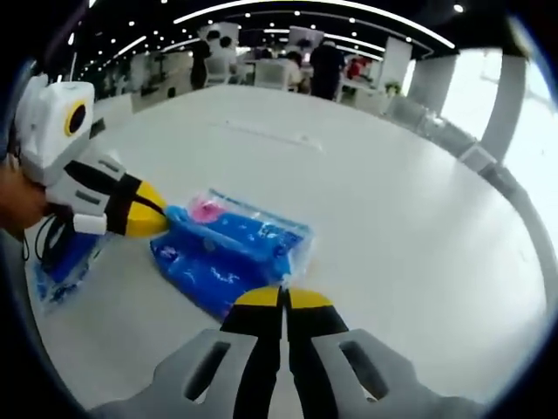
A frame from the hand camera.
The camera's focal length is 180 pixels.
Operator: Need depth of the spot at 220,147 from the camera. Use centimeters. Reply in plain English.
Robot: Roughly 32 centimetres from the viewpoint.
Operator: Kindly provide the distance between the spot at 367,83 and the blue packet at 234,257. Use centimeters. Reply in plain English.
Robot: roughly 563 centimetres
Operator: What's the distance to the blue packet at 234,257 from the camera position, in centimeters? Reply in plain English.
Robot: That's 14 centimetres.
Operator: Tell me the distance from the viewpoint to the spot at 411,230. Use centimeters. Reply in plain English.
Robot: 22 centimetres, roughly.
